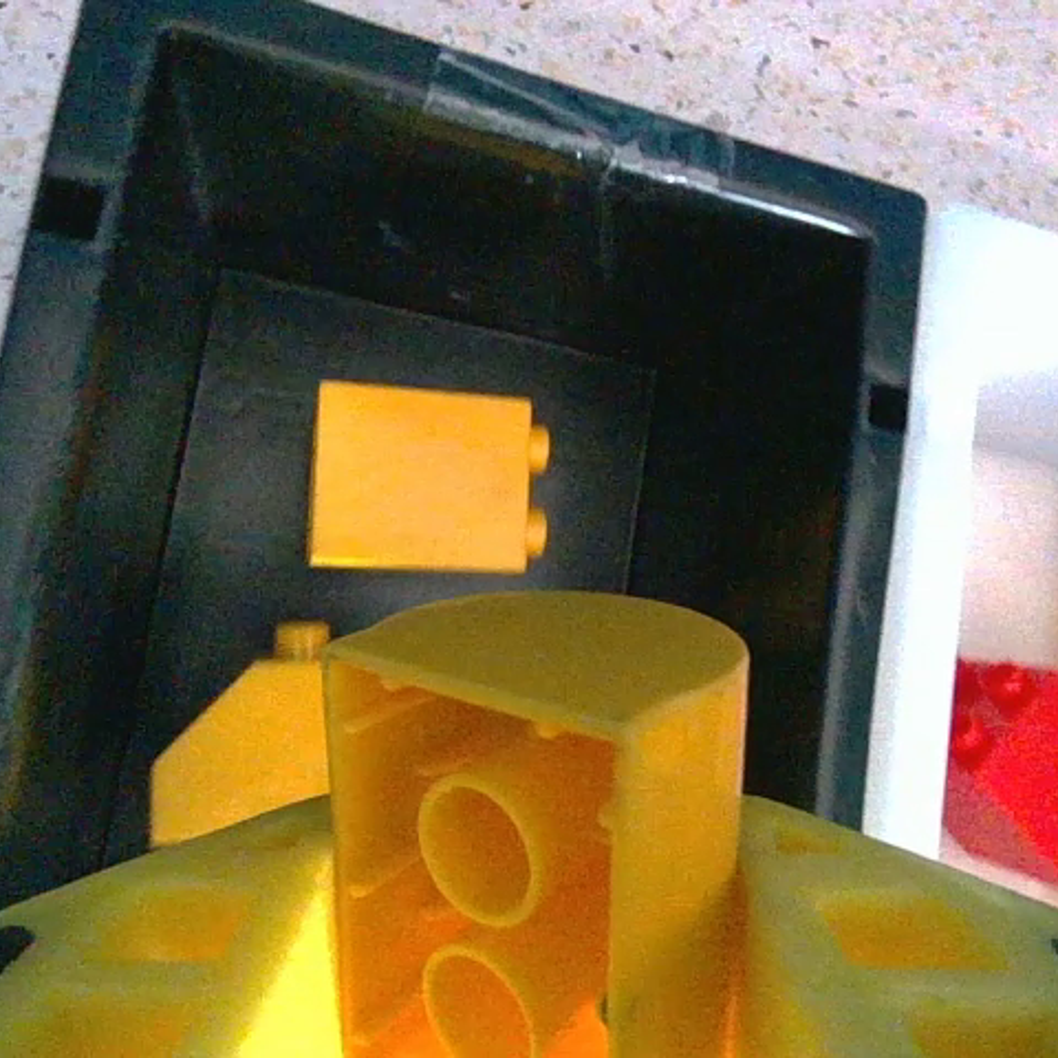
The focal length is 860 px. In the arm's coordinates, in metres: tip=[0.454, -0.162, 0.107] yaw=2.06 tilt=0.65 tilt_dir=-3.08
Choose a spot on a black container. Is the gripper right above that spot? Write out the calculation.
Black container: pixel (296, 197)
Going straight down, the gripper lands at: (536, 843)
Gap right in the picture ≈ -0.028 m
Gap up in the picture ≈ 0.093 m
Picture right, in the arm's axes = (cos(yaw), sin(yaw)) = (cos(2.06), sin(2.06)) = (-0.470, 0.883)
Picture up, in the arm's axes = (-sin(yaw), cos(yaw)) = (-0.883, -0.470)
Move = gap right × picture right + gap up × picture up = -0.028 × (-0.470, 0.883) + 0.093 × (-0.883, -0.470) = (-0.069, -0.068) m
New position = tip + move = (0.454, -0.162) + (-0.069, -0.068) = (0.385, -0.230) m
Distance to move = √((-0.069)² + (-0.068)²) = 0.097 m
Lined up (within 0.02 m)? 0.097 ≥ 0.02, so no
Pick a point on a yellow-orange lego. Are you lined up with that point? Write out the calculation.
Yellow-orange lego: pixel (424, 472)
Going straight down, the gripper lands at: (536, 843)
Gap right in the picture ≈ -0.004 m
Gap up in the picture ≈ 0.050 m
Picture right, in the arm's axes = (cos(yaw), sin(yaw)) = (cos(2.06), sin(2.06)) = (-0.470, 0.883)
Picture up, in the arm's axes = (-sin(yaw), cos(yaw)) = (-0.883, -0.470)
Move = gap right × picture right + gap up × picture up = -0.004 × (-0.470, 0.883) + 0.050 × (-0.883, -0.470) = (-0.042, -0.027) m
New position = tip + move = (0.454, -0.162) + (-0.042, -0.027) = (0.412, -0.189) m
Distance to move = √((-0.042)² + (-0.027)²) = 0.050 m
Lined up (within 0.02 m)? 0.050 ≥ 0.02, so no
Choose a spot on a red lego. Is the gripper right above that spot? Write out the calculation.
Red lego: pixel (1045, 792)
Going straight down, the gripper lands at: (536, 843)
Gap right in the picture ≈ 0.130 m
Gap up in the picture ≈ -0.013 m (as if seen from straight overhead; perspective puts the point's pixel above the landing spot)
Picture right, in the arm's axes = (cos(yaw), sin(yaw)) = (cos(2.06), sin(2.06)) = (-0.470, 0.883)
Picture up, in the arm's axes = (-sin(yaw), cos(yaw)) = (-0.883, -0.470)
Move = gap right × picture right + gap up × picture up = 0.130 × (-0.470, 0.883) + (-0.013) × (-0.883, -0.470) = (-0.050, 0.121) m
New position = tip + move = (0.454, -0.162) + (-0.050, 0.121) = (0.404, -0.041) m
Distance to move = √((-0.050)² + 0.121²) = 0.131 m
Lined up (within 0.02 m)? 0.131 ≥ 0.02, so no
